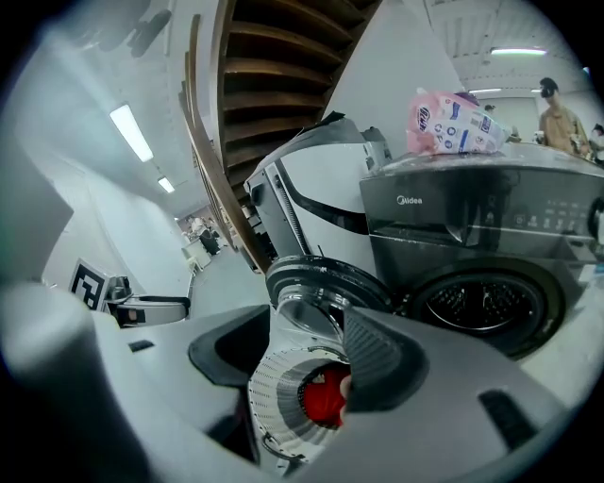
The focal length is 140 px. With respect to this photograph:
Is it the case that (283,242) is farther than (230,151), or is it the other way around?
(230,151)

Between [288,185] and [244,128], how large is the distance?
0.996m

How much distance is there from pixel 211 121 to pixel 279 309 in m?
1.400

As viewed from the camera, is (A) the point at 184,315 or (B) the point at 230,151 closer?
(A) the point at 184,315

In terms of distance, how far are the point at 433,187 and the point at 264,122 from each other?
5.058 ft

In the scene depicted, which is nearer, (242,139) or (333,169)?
(333,169)

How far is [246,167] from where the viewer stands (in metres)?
1.488

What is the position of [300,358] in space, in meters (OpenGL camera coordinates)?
(-0.024, -0.459, -0.448)

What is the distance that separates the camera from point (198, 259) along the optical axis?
3259 mm

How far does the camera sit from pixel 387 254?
1.029ft

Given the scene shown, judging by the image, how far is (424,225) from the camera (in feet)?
0.702

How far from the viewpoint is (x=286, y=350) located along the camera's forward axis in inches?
16.58

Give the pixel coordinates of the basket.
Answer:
[275,397]

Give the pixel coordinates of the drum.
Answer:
[481,303]

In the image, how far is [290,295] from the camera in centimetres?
40.7

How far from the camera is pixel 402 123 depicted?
0.965 m

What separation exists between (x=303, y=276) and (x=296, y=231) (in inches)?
13.33

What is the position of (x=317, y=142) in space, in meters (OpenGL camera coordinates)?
(0.038, 0.340, -0.454)

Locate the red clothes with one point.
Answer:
[325, 397]

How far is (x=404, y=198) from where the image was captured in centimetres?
22.2
